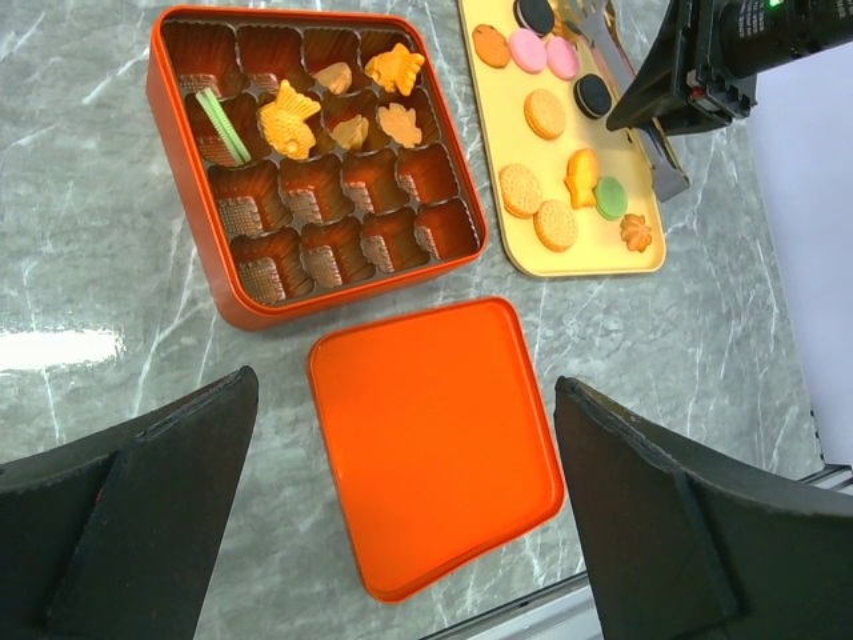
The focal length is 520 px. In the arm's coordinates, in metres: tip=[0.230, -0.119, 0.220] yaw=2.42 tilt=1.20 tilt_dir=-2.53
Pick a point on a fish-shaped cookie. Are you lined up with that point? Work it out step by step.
Fish-shaped cookie: at (285, 114)
Going straight down, the gripper lands at: (243, 422)
Error right in the picture ≈ -0.004 m
Error up in the picture ≈ 0.189 m
Picture right, in the arm's axes = (cos(yaw), sin(yaw)) = (cos(2.42), sin(2.42)) = (-0.751, 0.661)
Picture up, in the arm's axes = (-sin(yaw), cos(yaw)) = (-0.661, -0.751)
Move = error right × picture right + error up × picture up = -0.004 × (-0.751, 0.661) + 0.189 × (-0.661, -0.751) = (-0.122, -0.145) m
Goal = tip + move = (0.230, -0.119) + (-0.122, -0.145) = (0.108, -0.264) m
Length of the move = √((-0.122)² + (-0.145)²) = 0.189 m
Lined up (within 0.02 m)? 0.189 ≥ 0.02, so no
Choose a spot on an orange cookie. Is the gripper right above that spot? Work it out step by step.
Orange cookie: at (520, 186)
Going straight down, the gripper lands at: (243, 422)
Error right in the picture ≈ 0.214 m
Error up in the picture ≈ 0.215 m
Picture right, in the arm's axes = (cos(yaw), sin(yaw)) = (cos(2.42), sin(2.42)) = (-0.751, 0.661)
Picture up, in the arm's axes = (-sin(yaw), cos(yaw)) = (-0.661, -0.751)
Move = error right × picture right + error up × picture up = 0.214 × (-0.751, 0.661) + 0.215 × (-0.661, -0.751) = (-0.303, -0.020) m
Goal = tip + move = (0.230, -0.119) + (-0.303, -0.020) = (-0.073, -0.139) m
Length of the move = √((-0.303)² + (-0.020)²) = 0.304 m
Lined up (within 0.02 m)? 0.304 ≥ 0.02, so no
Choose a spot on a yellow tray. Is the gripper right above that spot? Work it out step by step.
Yellow tray: at (600, 252)
Going straight down, the gripper lands at: (243, 422)
Error right in the picture ≈ 0.324 m
Error up in the picture ≈ 0.180 m
Picture right, in the arm's axes = (cos(yaw), sin(yaw)) = (cos(2.42), sin(2.42)) = (-0.751, 0.661)
Picture up, in the arm's axes = (-sin(yaw), cos(yaw)) = (-0.661, -0.751)
Move = error right × picture right + error up × picture up = 0.324 × (-0.751, 0.661) + 0.180 × (-0.661, -0.751) = (-0.362, 0.079) m
Goal = tip + move = (0.230, -0.119) + (-0.362, 0.079) = (-0.132, -0.040) m
Length of the move = √((-0.362)² + 0.079²) = 0.371 m
Lined up (within 0.02 m)? 0.371 ≥ 0.02, so no
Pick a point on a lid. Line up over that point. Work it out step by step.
Lid: at (433, 423)
Going straight down, the gripper lands at: (243, 422)
Error right in the picture ≈ 0.138 m
Error up in the picture ≈ 0.005 m
Picture right, in the arm's axes = (cos(yaw), sin(yaw)) = (cos(2.42), sin(2.42)) = (-0.751, 0.661)
Picture up, in the arm's axes = (-sin(yaw), cos(yaw)) = (-0.661, -0.751)
Move = error right × picture right + error up × picture up = 0.138 × (-0.751, 0.661) + 0.005 × (-0.661, -0.751) = (-0.107, 0.087) m
Goal = tip + move = (0.230, -0.119) + (-0.107, 0.087) = (0.123, -0.032) m
Length of the move = √((-0.107)² + 0.087²) = 0.138 m
Lined up already (within 0.02 m)? 0.138 ≥ 0.02, so no
